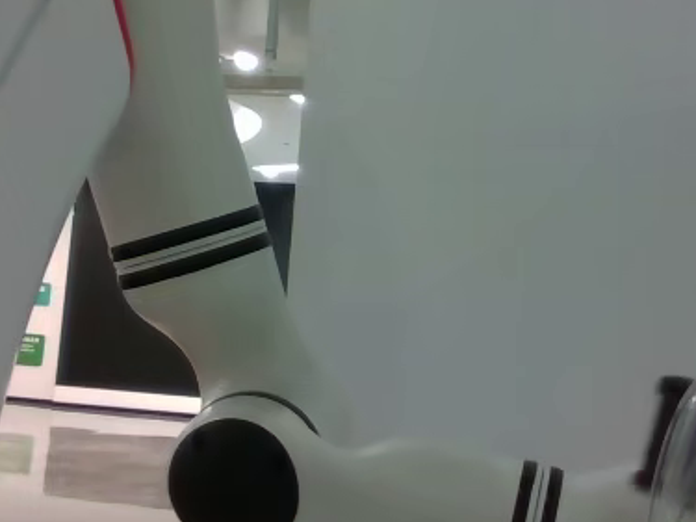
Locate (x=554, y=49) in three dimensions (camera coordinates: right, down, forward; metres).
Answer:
(0.154, -0.158, 0.829)

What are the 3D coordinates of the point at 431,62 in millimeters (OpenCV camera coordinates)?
(64, -152, 849)

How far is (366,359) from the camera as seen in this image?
0.839 meters

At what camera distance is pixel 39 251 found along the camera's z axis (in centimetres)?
37.2

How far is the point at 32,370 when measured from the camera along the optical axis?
5388 mm

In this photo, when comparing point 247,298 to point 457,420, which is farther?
point 457,420

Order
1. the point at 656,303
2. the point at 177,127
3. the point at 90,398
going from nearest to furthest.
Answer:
the point at 177,127, the point at 656,303, the point at 90,398

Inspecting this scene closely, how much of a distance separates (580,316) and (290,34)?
13.549ft

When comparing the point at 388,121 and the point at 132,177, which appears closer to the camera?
the point at 132,177

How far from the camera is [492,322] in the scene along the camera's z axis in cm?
82.0

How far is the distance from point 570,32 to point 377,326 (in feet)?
0.861

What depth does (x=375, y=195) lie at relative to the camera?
84.9cm

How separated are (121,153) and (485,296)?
1.392ft

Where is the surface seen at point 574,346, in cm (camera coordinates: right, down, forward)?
(16.3, 6.2, 80.4)

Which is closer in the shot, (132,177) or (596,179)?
(132,177)

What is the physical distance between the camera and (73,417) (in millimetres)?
5132

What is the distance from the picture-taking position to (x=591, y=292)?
0.805m

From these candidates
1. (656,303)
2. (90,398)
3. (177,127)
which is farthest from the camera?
(90,398)

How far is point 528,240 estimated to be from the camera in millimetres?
819

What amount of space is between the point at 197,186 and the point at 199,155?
0.043 feet

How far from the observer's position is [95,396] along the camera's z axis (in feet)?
17.090

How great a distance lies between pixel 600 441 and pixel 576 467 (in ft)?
0.084

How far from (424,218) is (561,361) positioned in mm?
146
